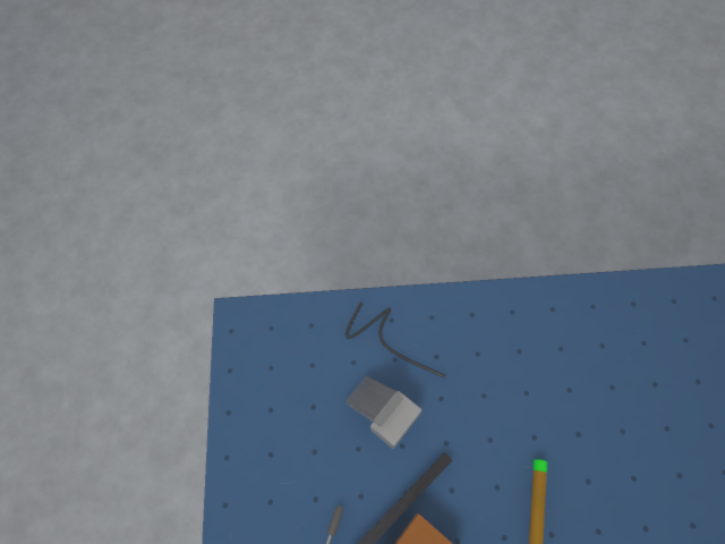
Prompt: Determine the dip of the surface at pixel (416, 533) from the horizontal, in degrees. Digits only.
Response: 0

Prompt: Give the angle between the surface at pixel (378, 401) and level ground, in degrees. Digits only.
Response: 49

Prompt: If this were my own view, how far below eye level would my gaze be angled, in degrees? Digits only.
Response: 67

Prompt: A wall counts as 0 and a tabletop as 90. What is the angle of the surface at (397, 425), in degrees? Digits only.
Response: 90

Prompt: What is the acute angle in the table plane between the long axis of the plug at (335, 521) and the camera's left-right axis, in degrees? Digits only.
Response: 71

